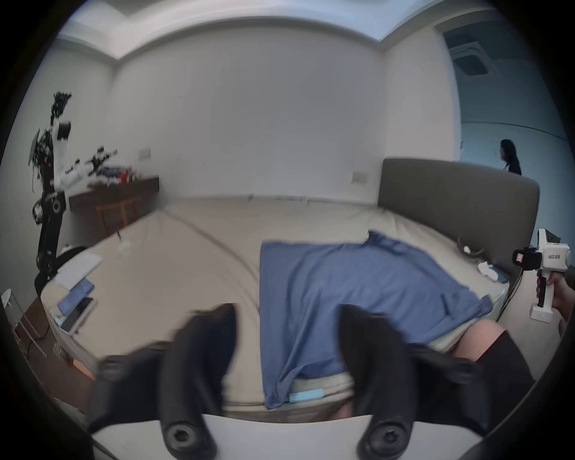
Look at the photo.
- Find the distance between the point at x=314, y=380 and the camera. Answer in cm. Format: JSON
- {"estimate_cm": 19.9}
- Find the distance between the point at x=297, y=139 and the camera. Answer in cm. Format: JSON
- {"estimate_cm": 135.8}
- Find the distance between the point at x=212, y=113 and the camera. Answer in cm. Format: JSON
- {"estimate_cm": 118.0}
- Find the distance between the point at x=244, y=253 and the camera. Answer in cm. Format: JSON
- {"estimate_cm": 55.4}
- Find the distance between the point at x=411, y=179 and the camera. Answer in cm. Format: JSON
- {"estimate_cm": 109.8}
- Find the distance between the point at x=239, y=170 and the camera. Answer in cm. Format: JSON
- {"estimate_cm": 140.7}
